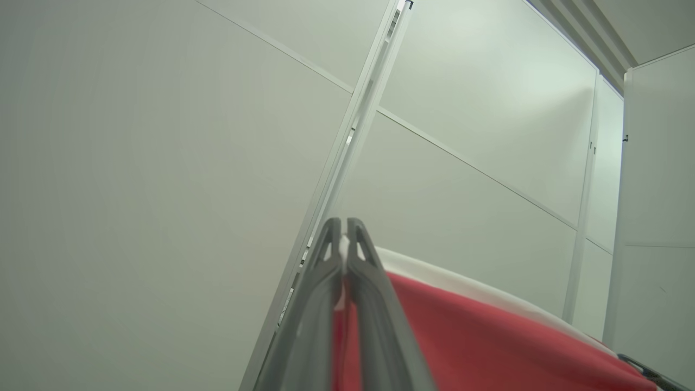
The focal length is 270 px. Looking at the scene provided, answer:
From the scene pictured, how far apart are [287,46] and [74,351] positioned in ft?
2.479

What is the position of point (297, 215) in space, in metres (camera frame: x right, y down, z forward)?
(-0.118, 0.016, 0.613)

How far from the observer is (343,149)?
2.062ft

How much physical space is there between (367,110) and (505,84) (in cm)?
49.7

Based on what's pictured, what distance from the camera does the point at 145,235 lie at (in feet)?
1.783

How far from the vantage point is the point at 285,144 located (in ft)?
1.936

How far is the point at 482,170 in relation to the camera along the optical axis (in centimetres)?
77.5

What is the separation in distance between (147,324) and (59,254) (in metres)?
0.215

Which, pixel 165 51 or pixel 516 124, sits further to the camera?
pixel 516 124

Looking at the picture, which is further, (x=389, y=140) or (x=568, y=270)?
(x=568, y=270)

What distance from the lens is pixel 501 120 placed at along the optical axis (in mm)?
803

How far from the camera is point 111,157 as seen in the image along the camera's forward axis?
1.712 feet

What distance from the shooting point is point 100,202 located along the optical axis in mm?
518

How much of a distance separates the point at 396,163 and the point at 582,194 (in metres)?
0.790

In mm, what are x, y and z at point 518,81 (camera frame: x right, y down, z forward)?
(544, -408, 830)

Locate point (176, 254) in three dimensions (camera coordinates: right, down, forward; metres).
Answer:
(-0.368, 0.100, 0.561)

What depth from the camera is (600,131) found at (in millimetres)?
1005

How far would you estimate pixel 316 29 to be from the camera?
0.606 m

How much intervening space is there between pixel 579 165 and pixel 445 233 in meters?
0.649

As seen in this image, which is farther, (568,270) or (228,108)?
(568,270)

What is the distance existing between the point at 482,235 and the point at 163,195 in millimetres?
828
